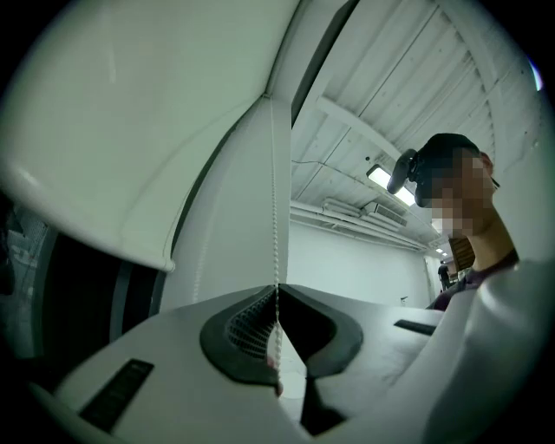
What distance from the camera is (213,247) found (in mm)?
245

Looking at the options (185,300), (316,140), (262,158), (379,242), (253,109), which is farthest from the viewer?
(379,242)

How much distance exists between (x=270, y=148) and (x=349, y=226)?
217.7 centimetres

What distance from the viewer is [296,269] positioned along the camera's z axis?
6.298 ft

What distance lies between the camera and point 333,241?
2.282 m

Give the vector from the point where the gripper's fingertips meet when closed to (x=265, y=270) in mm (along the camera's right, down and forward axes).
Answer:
(-30, 46, 145)

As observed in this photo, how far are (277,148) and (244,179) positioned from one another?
0.708ft

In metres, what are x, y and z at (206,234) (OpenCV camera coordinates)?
(-0.145, 0.026, 0.251)

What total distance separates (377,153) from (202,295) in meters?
2.069

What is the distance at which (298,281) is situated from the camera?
6.072ft

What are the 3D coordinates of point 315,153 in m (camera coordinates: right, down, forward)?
(0.475, -0.857, 1.479)

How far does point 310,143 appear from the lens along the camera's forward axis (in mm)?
1383

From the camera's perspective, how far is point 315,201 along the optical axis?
2216 millimetres

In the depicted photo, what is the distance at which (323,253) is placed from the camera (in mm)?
2138

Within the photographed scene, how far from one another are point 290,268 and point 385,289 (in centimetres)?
226.3

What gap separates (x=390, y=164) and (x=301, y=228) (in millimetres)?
1683

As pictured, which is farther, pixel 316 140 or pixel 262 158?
pixel 316 140

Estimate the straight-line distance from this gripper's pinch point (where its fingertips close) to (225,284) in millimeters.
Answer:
167

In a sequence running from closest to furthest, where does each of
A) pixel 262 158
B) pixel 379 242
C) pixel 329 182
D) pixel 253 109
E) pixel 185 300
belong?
1. pixel 185 300
2. pixel 262 158
3. pixel 253 109
4. pixel 329 182
5. pixel 379 242

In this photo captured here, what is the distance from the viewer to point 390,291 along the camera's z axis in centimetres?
216.3

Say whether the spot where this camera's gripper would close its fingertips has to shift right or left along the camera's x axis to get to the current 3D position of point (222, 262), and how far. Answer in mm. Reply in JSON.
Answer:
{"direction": "left", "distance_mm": 114}

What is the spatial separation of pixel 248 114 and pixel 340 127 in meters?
1.161

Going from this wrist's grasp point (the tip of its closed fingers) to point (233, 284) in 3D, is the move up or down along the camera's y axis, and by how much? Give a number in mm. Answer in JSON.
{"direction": "down", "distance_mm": 64}

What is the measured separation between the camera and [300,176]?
1.808m

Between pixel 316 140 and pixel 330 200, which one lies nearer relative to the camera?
pixel 316 140

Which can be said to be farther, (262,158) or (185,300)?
(262,158)

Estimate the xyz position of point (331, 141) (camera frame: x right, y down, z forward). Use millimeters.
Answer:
(641, -941, 1327)
